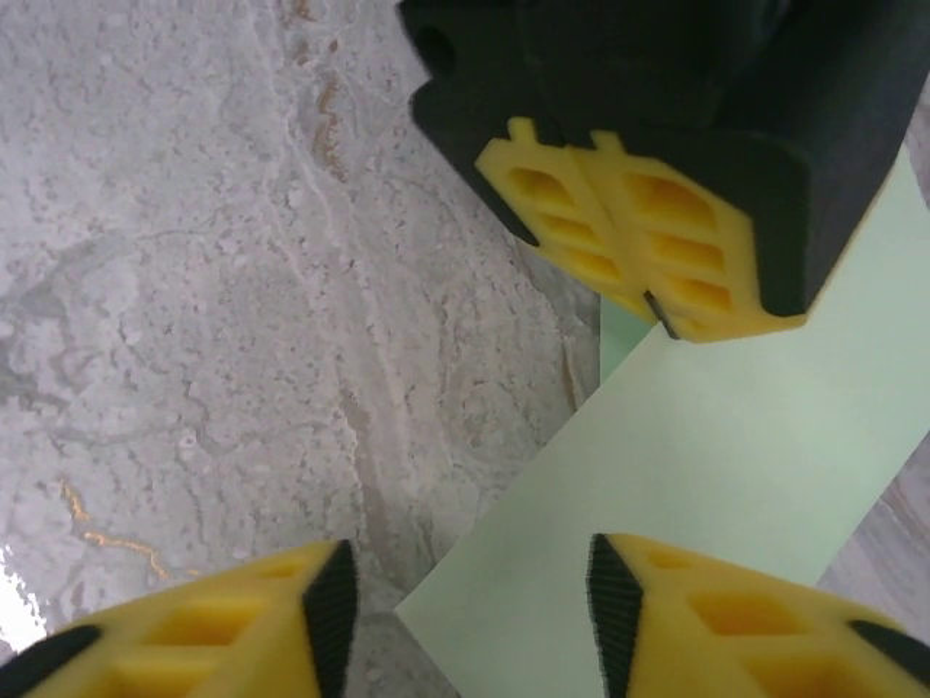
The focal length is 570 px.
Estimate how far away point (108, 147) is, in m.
0.141
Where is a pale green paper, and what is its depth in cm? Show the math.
Position in the image: (747, 451)
Endpoints: (619, 367), (829, 558)
Span in pixels = √((829 − 619)² + (558 − 367)²) = 284 px
True span ≈ 7.7 cm
Depth = focal length × true span / span in pixels = 570 × 7.7 / 284 = 15.5 cm
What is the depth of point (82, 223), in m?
0.134
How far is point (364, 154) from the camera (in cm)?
15.8
